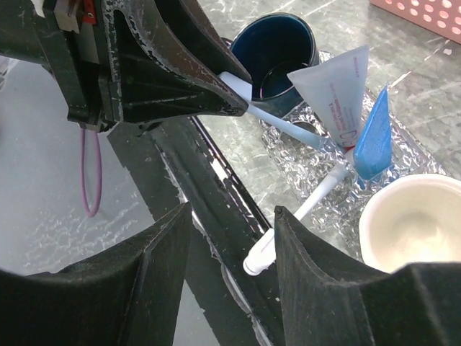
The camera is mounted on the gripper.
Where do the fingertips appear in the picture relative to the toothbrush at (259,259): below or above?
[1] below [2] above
[2] above
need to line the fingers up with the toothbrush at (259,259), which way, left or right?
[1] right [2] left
[1] right
